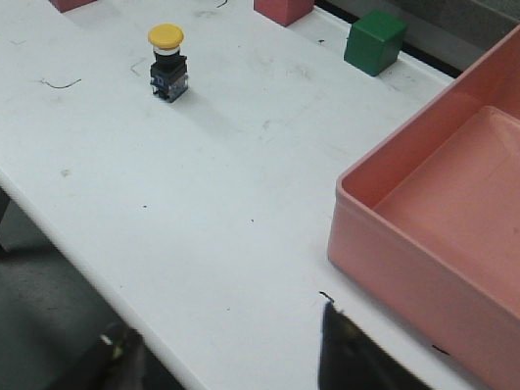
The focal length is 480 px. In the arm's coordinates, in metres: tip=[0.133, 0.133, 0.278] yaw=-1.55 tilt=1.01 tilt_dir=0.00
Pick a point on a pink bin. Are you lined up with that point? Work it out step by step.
Pink bin: pixel (434, 225)
Where the gripper would land, going straight down: below the picture
Error right in the picture ≈ 0.202 m
Error up in the picture ≈ 0.228 m
Picture right, in the arm's axes = (cos(yaw), sin(yaw)) = (cos(-1.55), sin(-1.55)) = (0.021, -1.000)
Picture up, in the arm's axes = (-sin(yaw), cos(yaw)) = (1.000, 0.021)
Move = error right × picture right + error up × picture up = 0.202 × (0.021, -1.000) + 0.228 × (1.000, 0.021) = (0.232, -0.197) m
Target = tip + move = (0.133, 0.133) + (0.232, -0.197) = (0.365, -0.064) m
Length of the move = √(0.232² + (-0.197)²) = 0.304 m
Lined up (within 0.02 m)? 0.304 ≥ 0.02, so no
